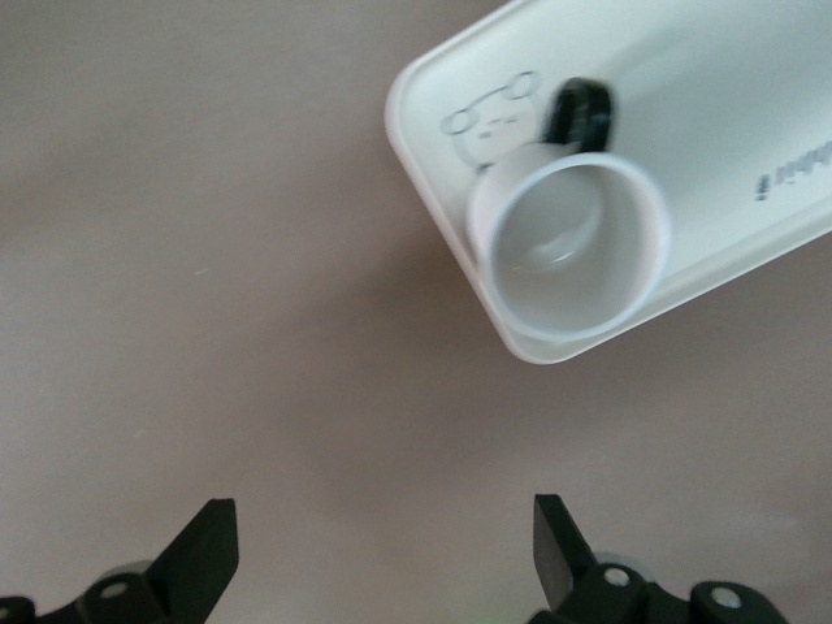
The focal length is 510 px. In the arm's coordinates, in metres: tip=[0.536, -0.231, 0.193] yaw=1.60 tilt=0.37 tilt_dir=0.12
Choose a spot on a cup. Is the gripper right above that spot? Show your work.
Cup: pixel (567, 228)
Spot straight below the gripper: (392, 282)
Error right in the picture ≈ 0.116 m
Error up in the picture ≈ 0.034 m
Picture right, in the arm's axes = (cos(yaw), sin(yaw)) = (cos(1.60), sin(1.60)) = (-0.029, 1.000)
Picture up, in the arm's axes = (-sin(yaw), cos(yaw)) = (-1.000, -0.029)
Move = error right · picture right + error up · picture up = 0.116 · (-0.029, 1.000) + 0.034 · (-1.000, -0.029) = (-0.037, 0.115) m
Goal = tip + move = (0.536, -0.231) + (-0.037, 0.115) = (0.499, -0.116) m
Distance to move = √((-0.037)² + 0.115²) = 0.121 m
Lined up (within 0.02 m)? 0.121 ≥ 0.02, so no
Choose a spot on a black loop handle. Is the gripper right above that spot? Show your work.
Black loop handle: pixel (581, 116)
Spot straight below the gripper: (392, 282)
Error right in the picture ≈ 0.094 m
Error up in the picture ≈ 0.107 m
Picture right, in the arm's axes = (cos(yaw), sin(yaw)) = (cos(1.60), sin(1.60)) = (-0.029, 1.000)
Picture up, in the arm's axes = (-sin(yaw), cos(yaw)) = (-1.000, -0.029)
Move = error right · picture right + error up · picture up = 0.094 · (-0.029, 1.000) + 0.107 · (-1.000, -0.029) = (-0.110, 0.091) m
Goal = tip + move = (0.536, -0.231) + (-0.110, 0.091) = (0.426, -0.140) m
Distance to move = √((-0.110)² + 0.091²) = 0.143 m
Lined up (within 0.02 m)? 0.143 ≥ 0.02, so no
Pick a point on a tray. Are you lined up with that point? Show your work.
Tray: pixel (720, 83)
Spot straight below the gripper: (392, 282)
Error right in the picture ≈ 0.200 m
Error up in the picture ≈ 0.119 m
Picture right, in the arm's axes = (cos(yaw), sin(yaw)) = (cos(1.60), sin(1.60)) = (-0.029, 1.000)
Picture up, in the arm's axes = (-sin(yaw), cos(yaw)) = (-1.000, -0.029)
Move = error right · picture right + error up · picture up = 0.200 · (-0.029, 1.000) + 0.119 · (-1.000, -0.029) = (-0.125, 0.197) m
Goal = tip + move = (0.536, -0.231) + (-0.125, 0.197) = (0.411, -0.034) m
Distance to move = √((-0.125)² + 0.197²) = 0.233 m
Lined up (within 0.02 m)? 0.233 ≥ 0.02, so no
